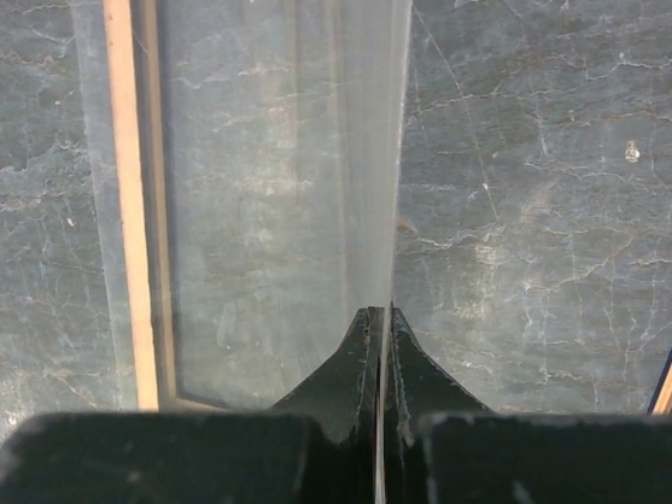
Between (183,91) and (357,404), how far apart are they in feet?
0.84

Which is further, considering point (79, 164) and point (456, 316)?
point (79, 164)

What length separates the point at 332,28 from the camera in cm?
26.0

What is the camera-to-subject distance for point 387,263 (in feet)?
0.97

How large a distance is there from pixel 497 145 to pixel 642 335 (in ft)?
0.43

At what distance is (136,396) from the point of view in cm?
39.2

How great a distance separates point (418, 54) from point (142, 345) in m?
0.25

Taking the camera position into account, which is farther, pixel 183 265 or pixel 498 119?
pixel 183 265

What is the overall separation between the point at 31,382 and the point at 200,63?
289 millimetres

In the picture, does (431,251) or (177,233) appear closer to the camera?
(431,251)

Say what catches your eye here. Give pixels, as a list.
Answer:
- thin clear sheet (276, 150)

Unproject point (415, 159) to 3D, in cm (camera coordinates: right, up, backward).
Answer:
(4.2, 4.8, -27.0)

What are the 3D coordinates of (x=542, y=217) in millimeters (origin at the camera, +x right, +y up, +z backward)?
(107, 18, -261)

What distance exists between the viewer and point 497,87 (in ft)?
0.81

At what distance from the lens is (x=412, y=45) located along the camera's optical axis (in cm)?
25.1

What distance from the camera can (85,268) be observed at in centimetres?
36.2

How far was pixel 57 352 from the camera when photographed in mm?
398

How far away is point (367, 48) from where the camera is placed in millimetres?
258
